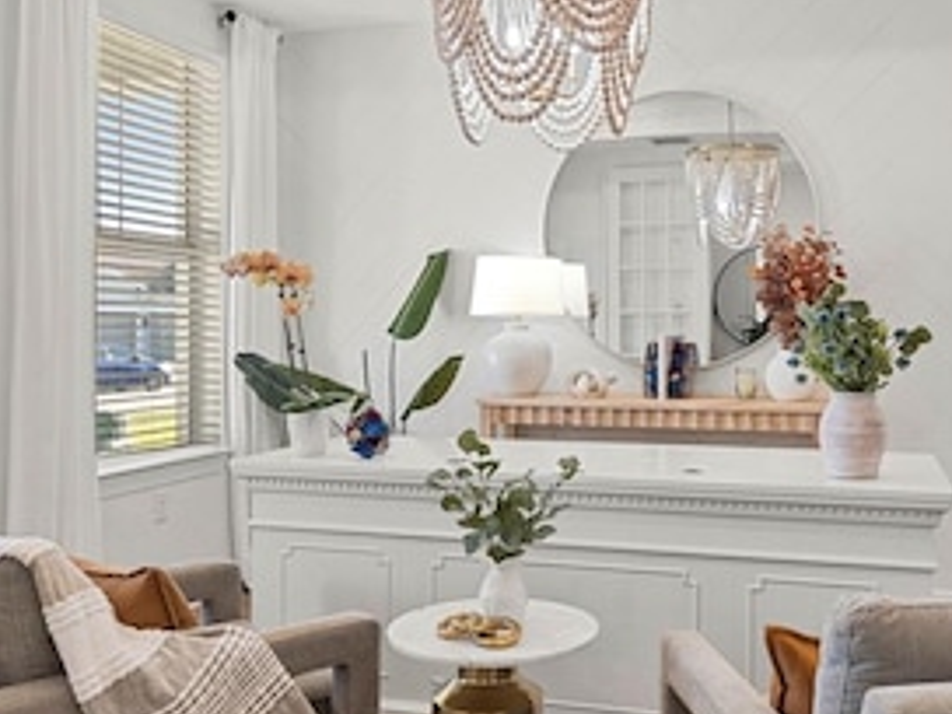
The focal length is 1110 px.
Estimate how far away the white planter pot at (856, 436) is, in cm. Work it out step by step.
Endpoints: (851, 392), (851, 481)
Actual span ≈ 22.5 cm
Apparent span = 481 - 392 = 89 px
Depth = focal length * actual span / apparent span = 1110 * 22.5 / 89 = 280.6 cm
